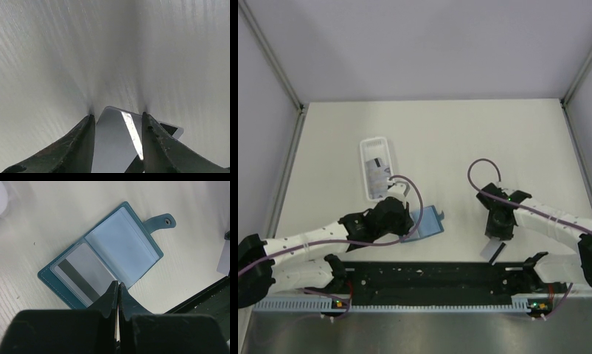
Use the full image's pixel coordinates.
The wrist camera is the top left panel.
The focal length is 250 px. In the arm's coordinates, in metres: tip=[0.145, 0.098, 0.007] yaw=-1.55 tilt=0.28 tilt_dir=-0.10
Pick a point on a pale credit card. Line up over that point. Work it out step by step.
Pale credit card: at (114, 147)
Spot straight below the gripper: (118, 116)
Error right in the picture ≈ -0.003 m
Error up in the picture ≈ -0.028 m
Picture right, in the arm's axes = (cos(yaw), sin(yaw)) = (cos(-1.55), sin(-1.55)) = (0.021, -1.000)
Picture up, in the arm's axes = (-sin(yaw), cos(yaw)) = (1.000, 0.021)
Move = error right × picture right + error up × picture up = -0.003 × (0.021, -1.000) + (-0.028) × (1.000, 0.021) = (-0.028, 0.002) m
Goal = tip + move = (0.145, 0.098) + (-0.028, 0.002) = (0.117, 0.100) m
Distance to move = √((-0.028)² + 0.002²) = 0.028 m
Lined up already (within 0.02 m)? 0.028 ≥ 0.02, so no
